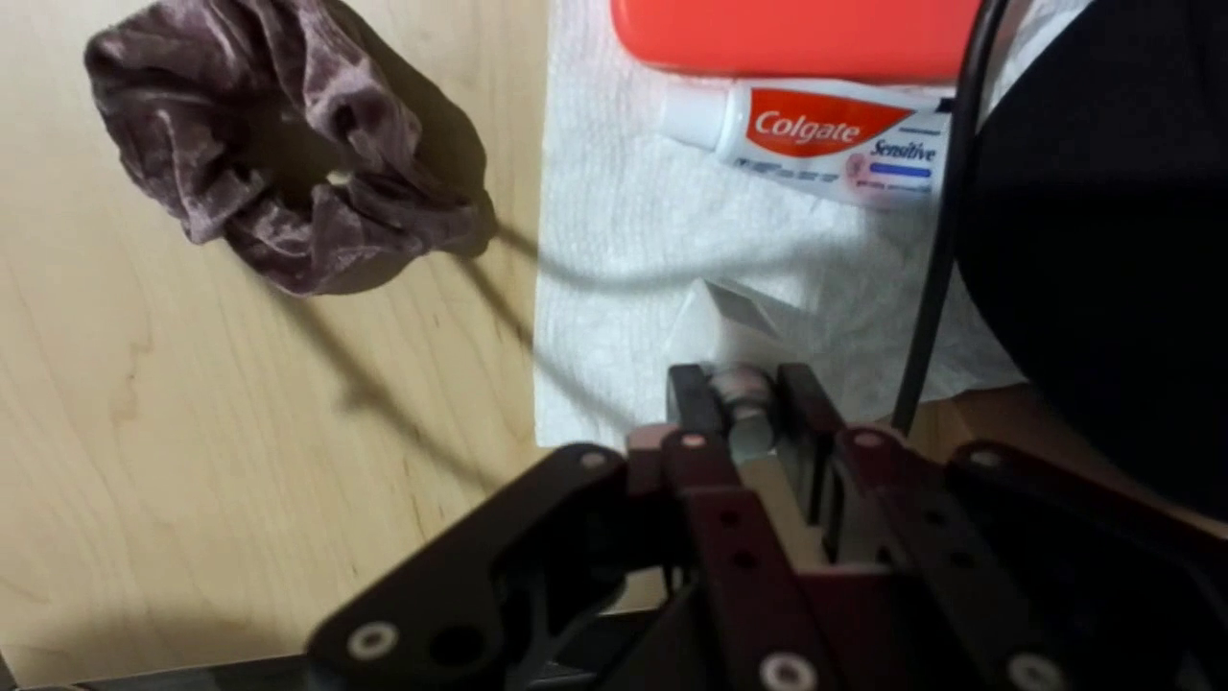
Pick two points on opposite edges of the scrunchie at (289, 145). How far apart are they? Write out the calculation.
Real size: about 7.0 cm
Opposite edges: (169, 210), (381, 74)
Size in the image = sqrt((381 - 169)^2 + (210 - 74)^2) = 252 px
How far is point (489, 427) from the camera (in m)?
0.259
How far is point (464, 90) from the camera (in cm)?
22.3
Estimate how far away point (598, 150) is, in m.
0.228
